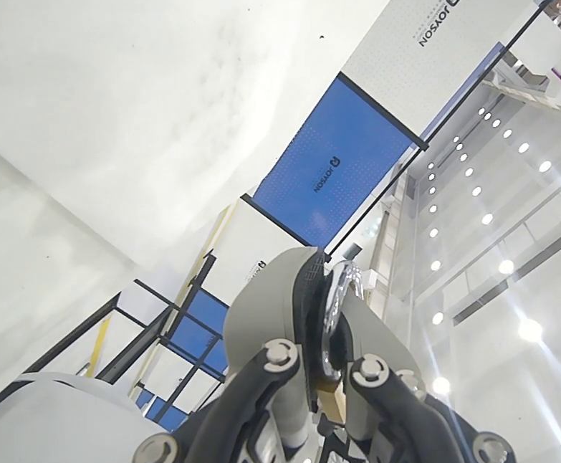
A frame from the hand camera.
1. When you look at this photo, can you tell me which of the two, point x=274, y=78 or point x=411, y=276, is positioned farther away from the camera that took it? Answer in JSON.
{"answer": "point x=411, y=276"}
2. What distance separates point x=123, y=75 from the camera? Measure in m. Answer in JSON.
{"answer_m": 0.156}
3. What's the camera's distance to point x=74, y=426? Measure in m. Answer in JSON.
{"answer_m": 0.396}
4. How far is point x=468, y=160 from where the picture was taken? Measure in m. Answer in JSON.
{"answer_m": 11.771}
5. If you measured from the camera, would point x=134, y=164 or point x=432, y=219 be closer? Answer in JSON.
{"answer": "point x=134, y=164"}
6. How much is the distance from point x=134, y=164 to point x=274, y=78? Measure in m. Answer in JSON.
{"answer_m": 0.152}
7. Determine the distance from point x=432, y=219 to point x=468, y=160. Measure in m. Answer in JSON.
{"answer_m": 2.431}
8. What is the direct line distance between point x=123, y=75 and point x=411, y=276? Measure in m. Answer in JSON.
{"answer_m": 12.306}
